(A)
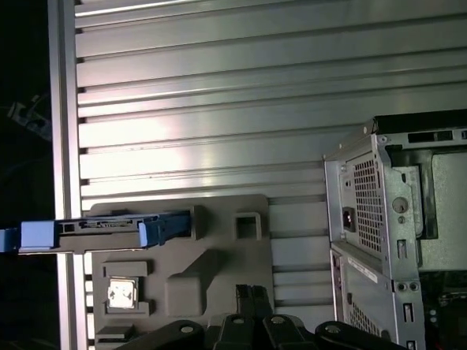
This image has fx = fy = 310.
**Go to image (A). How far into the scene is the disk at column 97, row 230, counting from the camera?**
22.5 cm

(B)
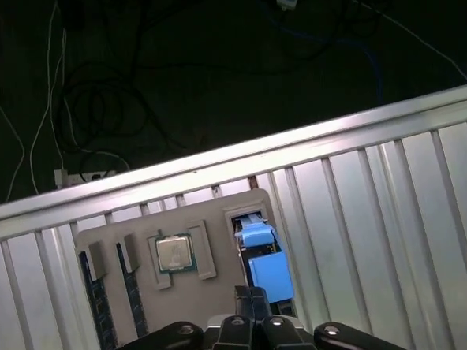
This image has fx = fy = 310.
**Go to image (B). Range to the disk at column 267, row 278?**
17.0 cm

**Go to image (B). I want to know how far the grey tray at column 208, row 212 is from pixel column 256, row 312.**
19.9 cm

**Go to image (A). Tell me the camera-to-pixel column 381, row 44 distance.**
36.9 cm

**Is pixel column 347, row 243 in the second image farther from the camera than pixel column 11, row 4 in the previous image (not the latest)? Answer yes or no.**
no

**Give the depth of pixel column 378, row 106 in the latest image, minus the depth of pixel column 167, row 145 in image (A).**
78.2 cm

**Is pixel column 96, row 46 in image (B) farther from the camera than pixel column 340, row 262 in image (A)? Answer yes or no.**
yes

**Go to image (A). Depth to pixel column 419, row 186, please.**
19.2 cm

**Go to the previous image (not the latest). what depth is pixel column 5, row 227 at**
124.6 cm

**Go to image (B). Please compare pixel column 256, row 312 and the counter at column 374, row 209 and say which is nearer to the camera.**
pixel column 256, row 312

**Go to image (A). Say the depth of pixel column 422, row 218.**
19.1 cm

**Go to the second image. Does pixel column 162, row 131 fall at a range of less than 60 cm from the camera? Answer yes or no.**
no

